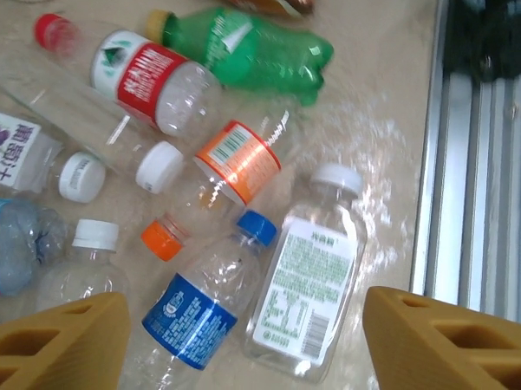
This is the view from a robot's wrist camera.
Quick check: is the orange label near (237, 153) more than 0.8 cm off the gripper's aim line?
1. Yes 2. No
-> 1
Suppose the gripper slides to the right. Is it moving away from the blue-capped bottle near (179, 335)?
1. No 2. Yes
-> 2
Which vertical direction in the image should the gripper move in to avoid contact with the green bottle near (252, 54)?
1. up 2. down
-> 2
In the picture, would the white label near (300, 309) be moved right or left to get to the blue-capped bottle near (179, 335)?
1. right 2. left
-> 2
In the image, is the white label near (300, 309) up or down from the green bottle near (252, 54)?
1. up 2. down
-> 2
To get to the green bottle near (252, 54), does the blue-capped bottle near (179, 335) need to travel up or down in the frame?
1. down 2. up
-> 2
